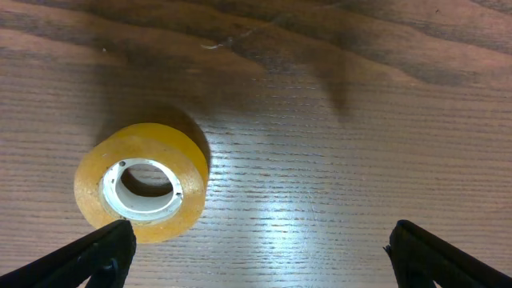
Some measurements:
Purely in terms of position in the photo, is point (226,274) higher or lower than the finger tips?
lower

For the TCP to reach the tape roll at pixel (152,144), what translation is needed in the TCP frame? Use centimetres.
left 4.2 cm, up 2.6 cm, forward 2.4 cm

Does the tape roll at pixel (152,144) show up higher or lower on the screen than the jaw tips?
higher

